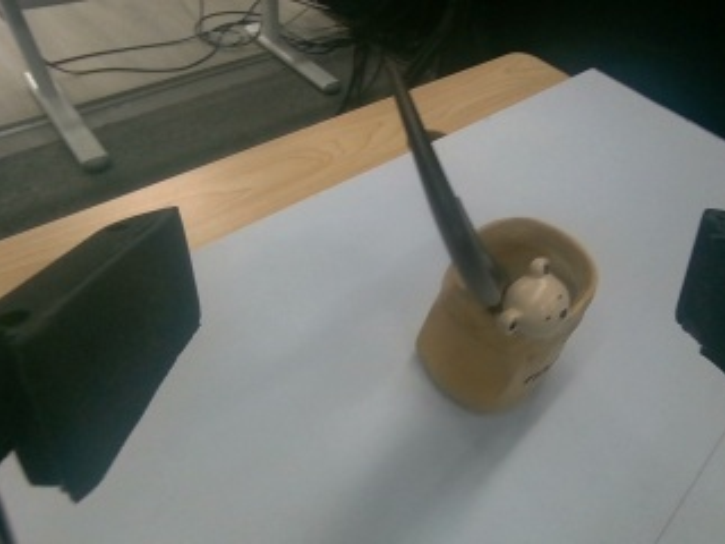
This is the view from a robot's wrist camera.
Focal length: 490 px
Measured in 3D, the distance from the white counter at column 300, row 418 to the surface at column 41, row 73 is 156.3 centimetres.
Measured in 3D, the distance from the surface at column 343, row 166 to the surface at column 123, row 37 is 173.5 centimetres.
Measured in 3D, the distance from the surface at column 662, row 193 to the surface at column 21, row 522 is 48.1 centimetres.
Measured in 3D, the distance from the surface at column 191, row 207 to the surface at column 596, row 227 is 31.5 centimetres.
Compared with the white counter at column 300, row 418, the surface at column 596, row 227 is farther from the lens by 11.1 centimetres.
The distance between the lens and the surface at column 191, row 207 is 38.7 centimetres.
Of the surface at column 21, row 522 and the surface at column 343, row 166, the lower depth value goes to the surface at column 21, row 522.
